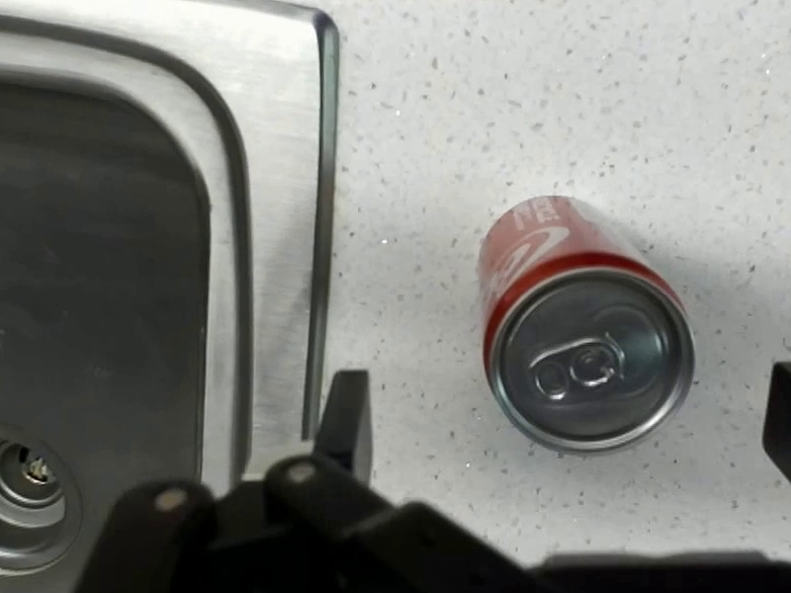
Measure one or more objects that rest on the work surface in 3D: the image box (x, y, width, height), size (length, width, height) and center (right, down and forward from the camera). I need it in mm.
- red soda can: [478, 196, 216, 257], [55, 53, 104], [56, -1, 241] mm

